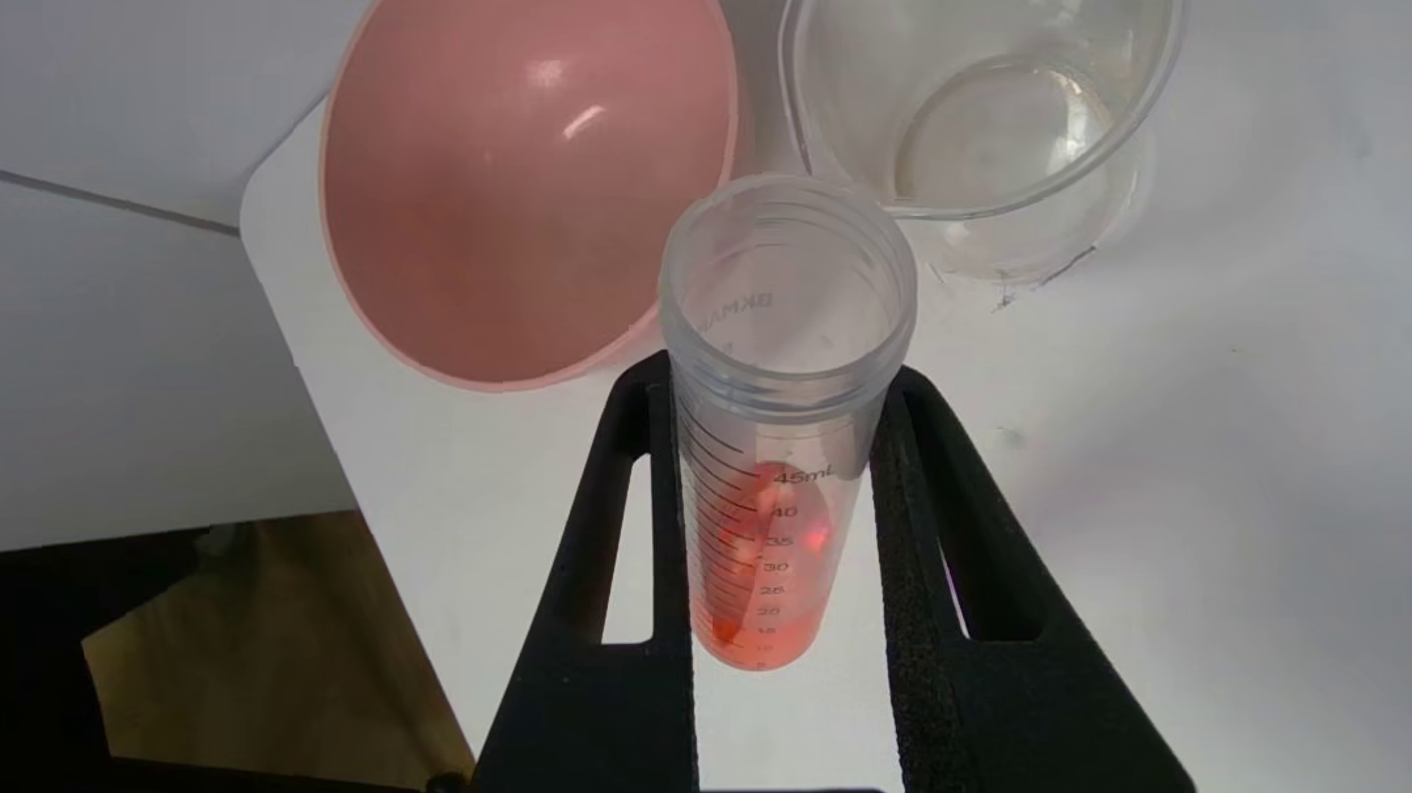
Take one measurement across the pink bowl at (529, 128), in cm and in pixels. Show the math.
Actual size ≈ 13.8 cm
Edge pixels: (321, 168), (731, 168)
Apparent size = 731 − 321 = 410 px
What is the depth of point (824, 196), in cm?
10.7
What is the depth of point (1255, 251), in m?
0.242
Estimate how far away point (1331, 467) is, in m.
0.235
